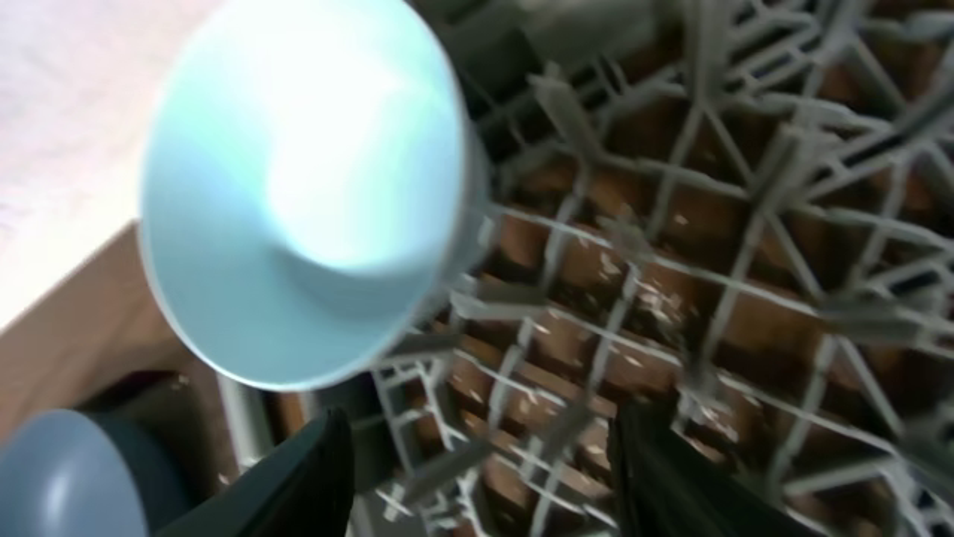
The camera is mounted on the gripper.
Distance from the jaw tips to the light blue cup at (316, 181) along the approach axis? Approx. 11.6 cm
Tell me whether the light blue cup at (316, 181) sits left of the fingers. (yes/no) Yes
